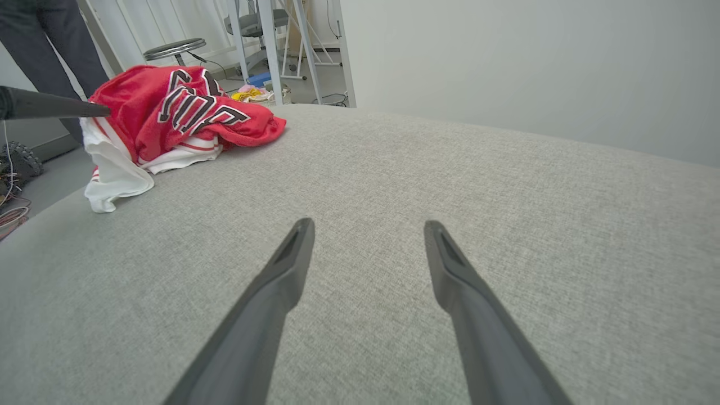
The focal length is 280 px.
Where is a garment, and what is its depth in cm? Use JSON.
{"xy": [176, 120], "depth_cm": 30.3}
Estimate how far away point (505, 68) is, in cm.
47.1
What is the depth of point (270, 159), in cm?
30.3
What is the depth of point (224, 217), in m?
0.23
